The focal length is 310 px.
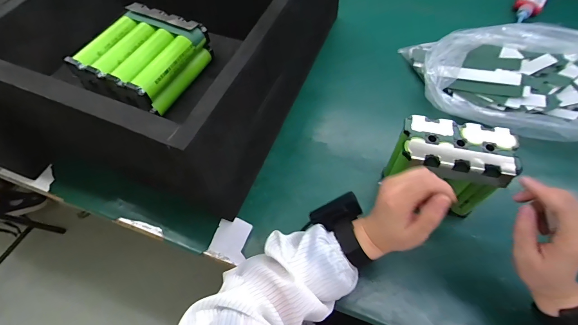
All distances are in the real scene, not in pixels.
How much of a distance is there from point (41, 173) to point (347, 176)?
0.543 meters

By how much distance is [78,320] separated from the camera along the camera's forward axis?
3.796ft

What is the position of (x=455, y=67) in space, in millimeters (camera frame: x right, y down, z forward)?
(317, -180, 595)

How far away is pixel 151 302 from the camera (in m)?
1.229

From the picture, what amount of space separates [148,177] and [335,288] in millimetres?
295

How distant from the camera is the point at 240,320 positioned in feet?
1.163

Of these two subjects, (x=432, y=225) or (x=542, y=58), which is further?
(x=542, y=58)

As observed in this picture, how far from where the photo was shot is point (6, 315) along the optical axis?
43.44 inches

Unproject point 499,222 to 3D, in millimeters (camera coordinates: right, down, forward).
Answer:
(317, 91, 469)

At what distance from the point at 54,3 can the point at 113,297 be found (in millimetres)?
1124

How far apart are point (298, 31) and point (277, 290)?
376mm

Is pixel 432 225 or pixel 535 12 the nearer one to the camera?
pixel 432 225

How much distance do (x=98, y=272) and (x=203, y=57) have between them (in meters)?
1.158

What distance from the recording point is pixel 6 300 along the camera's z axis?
3.676ft

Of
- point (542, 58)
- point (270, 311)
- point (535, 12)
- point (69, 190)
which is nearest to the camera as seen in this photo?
point (270, 311)

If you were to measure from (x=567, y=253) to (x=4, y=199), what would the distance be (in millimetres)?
1495

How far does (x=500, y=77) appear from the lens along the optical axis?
2.004ft

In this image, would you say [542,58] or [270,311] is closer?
[270,311]

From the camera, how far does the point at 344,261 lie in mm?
383

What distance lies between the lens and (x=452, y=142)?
0.402 meters

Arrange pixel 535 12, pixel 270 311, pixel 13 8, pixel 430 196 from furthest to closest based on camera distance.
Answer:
1. pixel 535 12
2. pixel 13 8
3. pixel 270 311
4. pixel 430 196

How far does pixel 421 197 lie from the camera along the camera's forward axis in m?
0.319

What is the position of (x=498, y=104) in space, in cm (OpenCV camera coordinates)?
(39.3, -10.9, 58.5)
